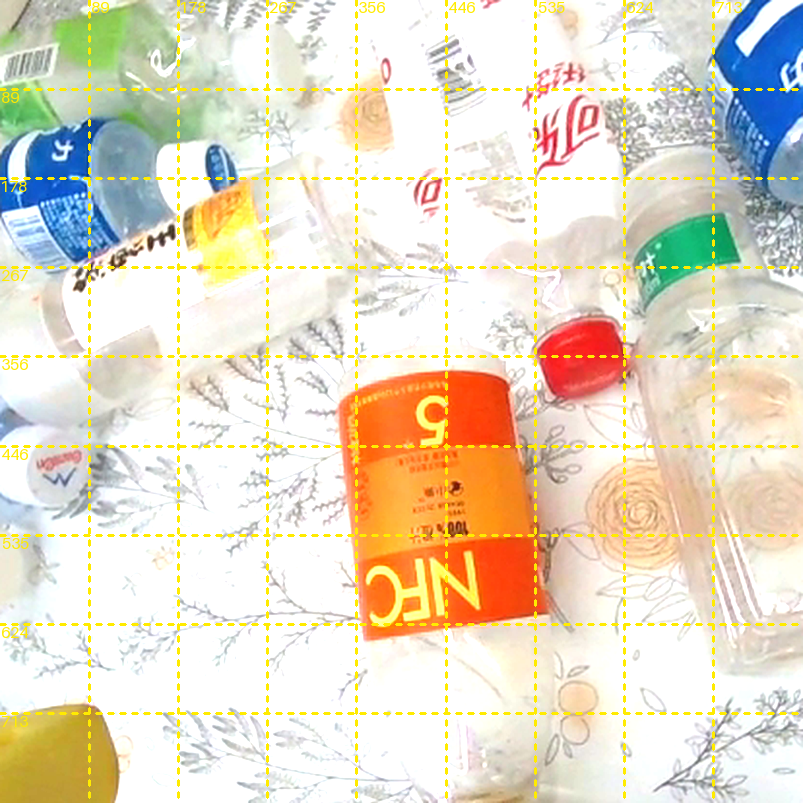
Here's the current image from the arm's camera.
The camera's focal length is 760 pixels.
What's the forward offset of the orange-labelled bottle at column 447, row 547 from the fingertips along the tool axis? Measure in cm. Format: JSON {"value_cm": 10.9}
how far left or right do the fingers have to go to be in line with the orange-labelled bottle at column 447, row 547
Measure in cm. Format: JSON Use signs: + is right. {"right_cm": -1.0}
